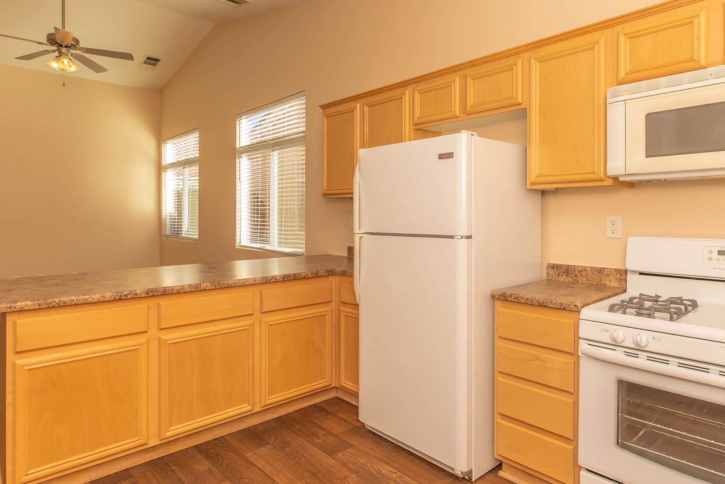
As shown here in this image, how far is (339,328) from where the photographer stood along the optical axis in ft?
10.8

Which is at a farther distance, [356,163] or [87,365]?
[356,163]

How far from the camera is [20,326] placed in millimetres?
2086

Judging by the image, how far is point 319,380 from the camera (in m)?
3.23

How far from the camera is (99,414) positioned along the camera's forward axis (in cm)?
233

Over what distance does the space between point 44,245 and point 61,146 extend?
1.40 meters

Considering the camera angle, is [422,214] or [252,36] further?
[252,36]

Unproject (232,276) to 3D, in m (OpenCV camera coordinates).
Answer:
(-0.76, 0.20, 2.84)

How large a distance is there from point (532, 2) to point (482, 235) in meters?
1.47

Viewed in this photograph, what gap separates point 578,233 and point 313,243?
261 centimetres

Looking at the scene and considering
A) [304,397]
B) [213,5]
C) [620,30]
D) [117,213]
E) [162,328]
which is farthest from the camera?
[117,213]

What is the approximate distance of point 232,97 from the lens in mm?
5891

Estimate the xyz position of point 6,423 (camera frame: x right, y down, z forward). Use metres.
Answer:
(-1.50, 0.77, 2.11)

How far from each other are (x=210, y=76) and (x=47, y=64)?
2.23 metres

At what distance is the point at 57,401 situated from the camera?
87.0 inches

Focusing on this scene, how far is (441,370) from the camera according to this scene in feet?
7.69

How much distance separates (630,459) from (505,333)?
0.71 meters

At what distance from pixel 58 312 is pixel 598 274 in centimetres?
260

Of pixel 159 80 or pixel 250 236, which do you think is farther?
pixel 159 80

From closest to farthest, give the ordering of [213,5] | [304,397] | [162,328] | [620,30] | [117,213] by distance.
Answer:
[620,30] < [162,328] < [304,397] < [213,5] < [117,213]

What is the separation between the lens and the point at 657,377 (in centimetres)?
168

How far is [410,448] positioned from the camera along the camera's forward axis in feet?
8.32

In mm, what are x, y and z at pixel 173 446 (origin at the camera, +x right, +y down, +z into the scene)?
(-1021, 1110, 2655)
